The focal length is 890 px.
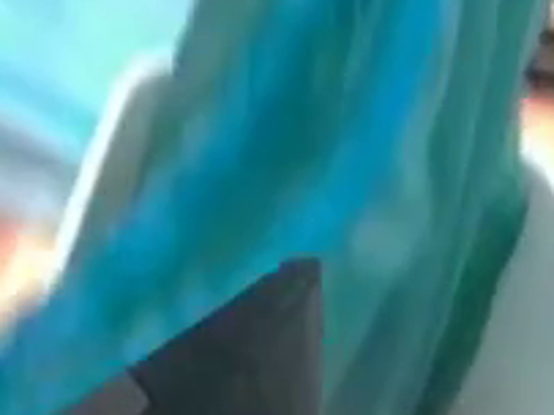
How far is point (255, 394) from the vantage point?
0.083 meters

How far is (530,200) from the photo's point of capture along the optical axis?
36.1cm

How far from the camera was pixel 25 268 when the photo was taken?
0.586 m

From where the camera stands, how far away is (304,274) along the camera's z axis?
10.2cm

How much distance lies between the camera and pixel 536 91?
775 millimetres

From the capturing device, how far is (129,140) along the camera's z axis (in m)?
0.324

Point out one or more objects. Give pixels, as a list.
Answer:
- bag [358,50]
